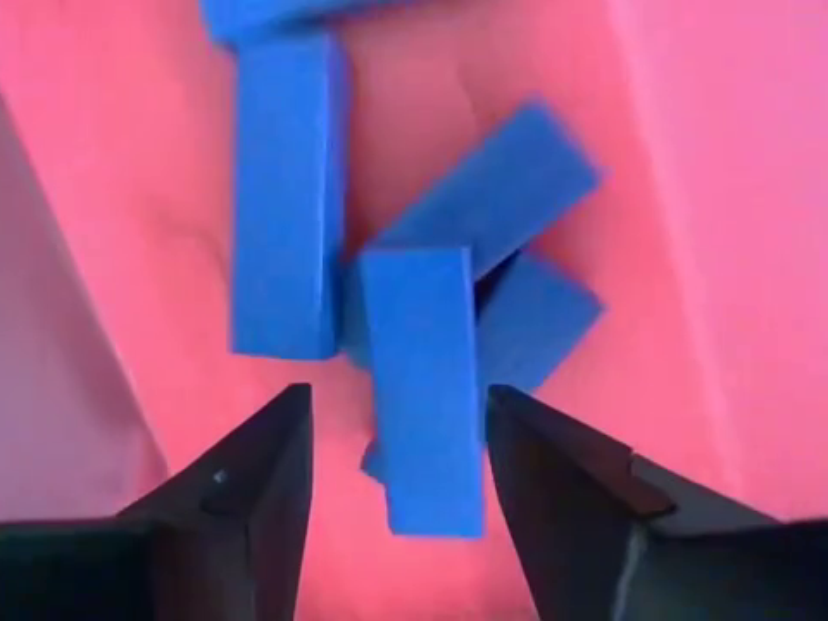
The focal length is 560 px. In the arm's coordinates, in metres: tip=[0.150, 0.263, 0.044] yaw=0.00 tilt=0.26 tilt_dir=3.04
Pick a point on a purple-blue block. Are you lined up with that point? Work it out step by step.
Purple-blue block: pixel (525, 178)
Where the gripper would land: (431, 363)
Error right in the picture ≈ 0.017 m
Error up in the picture ≈ 0.040 m
Picture right, in the arm's axes = (cos(yaw), sin(yaw)) = (cos(0.00), sin(0.00)) = (1.000, 0.000)
Picture up, in the arm's axes = (-sin(yaw), cos(yaw)) = (0.000, 1.000)
Move = error right · picture right + error up · picture up = 0.017 · (1.000, 0.000) + 0.040 · (0.000, 1.000) = (0.017, 0.040) m
Goal = tip + move = (0.150, 0.263) + (0.017, 0.040) = (0.167, 0.303) m
Distance to move = √(0.017² + 0.040²) = 0.043 m
Lined up (within 0.02 m)? 0.043 ≥ 0.02, so no
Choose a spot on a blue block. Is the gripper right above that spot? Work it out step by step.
Blue block: pixel (290, 166)
Where the gripper would land: (431, 363)
Error right in the picture ≈ -0.035 m
Error up in the picture ≈ 0.042 m
Picture right, in the arm's axes = (cos(yaw), sin(yaw)) = (cos(0.00), sin(0.00)) = (1.000, 0.000)
Picture up, in the arm's axes = (-sin(yaw), cos(yaw)) = (0.000, 1.000)
Move = error right · picture right + error up · picture up = -0.035 · (1.000, 0.000) + 0.042 · (0.000, 1.000) = (-0.035, 0.042) m
Goal = tip + move = (0.150, 0.263) + (-0.035, 0.042) = (0.115, 0.305) m
Distance to move = √((-0.035)² + 0.042²) = 0.055 m
Lined up (within 0.02 m)? 0.055 ≥ 0.02, so no
